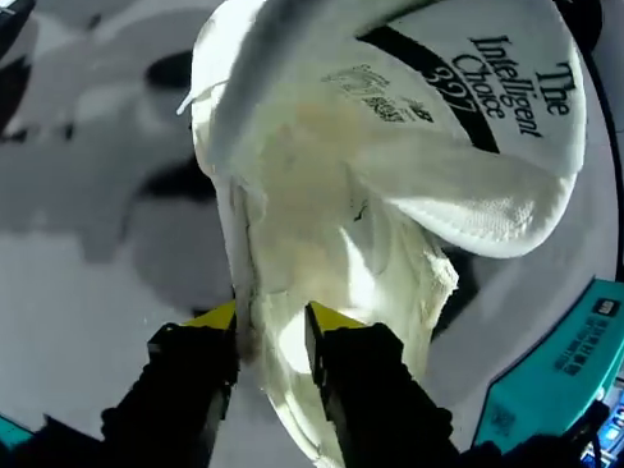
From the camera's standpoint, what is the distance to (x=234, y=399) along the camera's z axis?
18.3cm

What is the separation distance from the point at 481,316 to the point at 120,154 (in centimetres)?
34.5

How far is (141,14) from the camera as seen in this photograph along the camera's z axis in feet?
0.467

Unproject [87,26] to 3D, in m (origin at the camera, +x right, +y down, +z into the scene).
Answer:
(-0.212, -0.194, 0.129)

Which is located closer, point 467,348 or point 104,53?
point 104,53

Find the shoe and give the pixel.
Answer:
(322,232)

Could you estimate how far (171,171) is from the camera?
16.3 centimetres

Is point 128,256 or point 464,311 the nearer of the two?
point 128,256

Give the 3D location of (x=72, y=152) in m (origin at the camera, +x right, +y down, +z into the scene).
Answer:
(-0.188, -0.059, 0.144)

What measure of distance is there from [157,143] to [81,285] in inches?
5.14

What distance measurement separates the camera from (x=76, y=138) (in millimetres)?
143

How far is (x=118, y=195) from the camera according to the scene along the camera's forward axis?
0.156 m

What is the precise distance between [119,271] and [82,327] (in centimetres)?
7.3

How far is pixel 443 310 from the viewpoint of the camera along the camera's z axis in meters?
0.212

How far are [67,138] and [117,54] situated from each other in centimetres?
8.3

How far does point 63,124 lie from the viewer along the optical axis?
0.454 ft

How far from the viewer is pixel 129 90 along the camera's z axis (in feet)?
0.492
